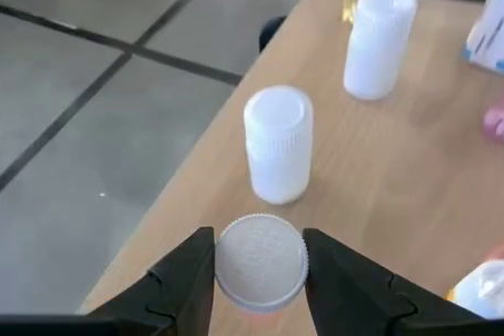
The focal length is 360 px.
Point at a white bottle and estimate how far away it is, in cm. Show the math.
Position in the image: (279, 108)
Endpoints: (246, 145), (310, 145)
Size in pixels = 310 - 246 = 64 px
Physical size ≈ 3.1 cm
Distance from the camera = focal length * physical size / size in pixels = 360 * 3.1 / 64 = 17.4 cm
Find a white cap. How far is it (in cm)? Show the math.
Position in the image: (263, 253)
Endpoints: (261, 215), (261, 313)
Size in pixels = 313 - 215 = 98 px
Physical size ≈ 2.7 cm
Distance from the camera = focal length * physical size / size in pixels = 360 * 2.7 / 98 = 9.9 cm
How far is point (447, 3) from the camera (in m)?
0.28
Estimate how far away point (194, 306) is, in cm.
7.2
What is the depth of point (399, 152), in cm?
21.1
